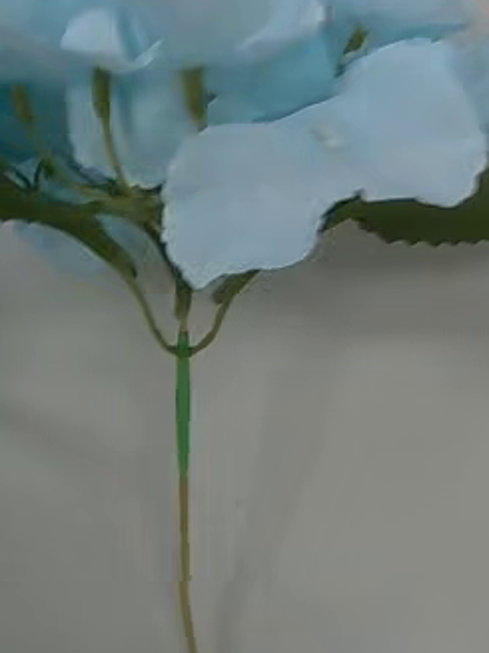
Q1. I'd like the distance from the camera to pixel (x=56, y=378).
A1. 11.5 in

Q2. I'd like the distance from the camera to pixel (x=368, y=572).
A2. 10.5 in

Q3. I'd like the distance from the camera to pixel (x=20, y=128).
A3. 7.1 in

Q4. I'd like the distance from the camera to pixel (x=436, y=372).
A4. 9.8 in

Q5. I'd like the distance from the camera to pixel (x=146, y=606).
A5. 11.6 in

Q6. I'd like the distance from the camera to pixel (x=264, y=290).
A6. 10.3 in

